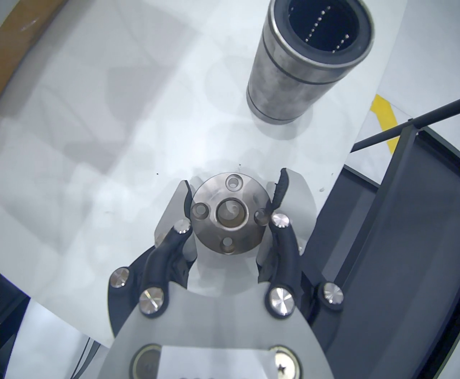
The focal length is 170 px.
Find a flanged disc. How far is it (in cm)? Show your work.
Pixel: (226, 213)
Endpoints: (221, 253), (237, 173)
Apparent span = sqrt((237 - 221)^2 + (253 - 173)^2) = 82 px
Actual span ≈ 5.3 cm
Depth = focal length * actual span / apparent span = 170 * 5.3 / 82 = 11.0 cm
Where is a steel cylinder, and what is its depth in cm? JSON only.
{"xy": [309, 61], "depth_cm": 7.2}
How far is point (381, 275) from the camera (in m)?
0.337
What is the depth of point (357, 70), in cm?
13.8
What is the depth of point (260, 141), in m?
0.139
